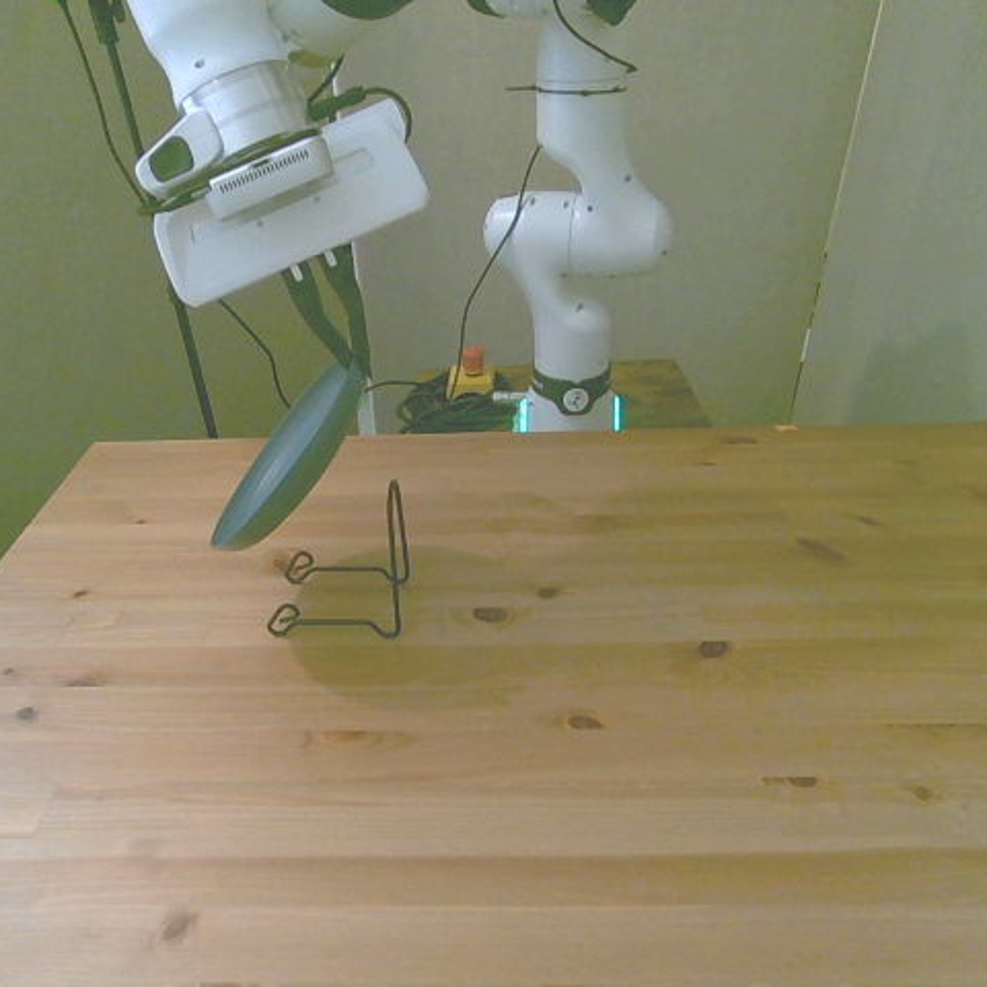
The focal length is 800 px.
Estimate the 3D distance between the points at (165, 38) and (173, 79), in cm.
2.5
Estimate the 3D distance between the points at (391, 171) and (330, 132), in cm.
5.0
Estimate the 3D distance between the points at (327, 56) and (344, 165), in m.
0.101
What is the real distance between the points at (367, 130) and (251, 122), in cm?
8.0
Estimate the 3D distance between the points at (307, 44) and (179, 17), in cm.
9.8
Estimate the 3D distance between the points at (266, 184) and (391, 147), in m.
0.094
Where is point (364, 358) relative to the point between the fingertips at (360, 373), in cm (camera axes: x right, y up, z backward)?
0.5, 0.9, 1.4
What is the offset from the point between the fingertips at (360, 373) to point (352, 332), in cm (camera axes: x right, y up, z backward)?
-0.4, 2.8, 2.0
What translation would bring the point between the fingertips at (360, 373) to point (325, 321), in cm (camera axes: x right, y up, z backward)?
-2.4, 3.5, 2.4
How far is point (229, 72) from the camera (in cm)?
53.7
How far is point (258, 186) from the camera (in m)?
0.573
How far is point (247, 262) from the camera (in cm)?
58.5
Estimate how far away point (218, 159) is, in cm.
54.7
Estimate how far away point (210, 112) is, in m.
0.536
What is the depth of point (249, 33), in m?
0.534
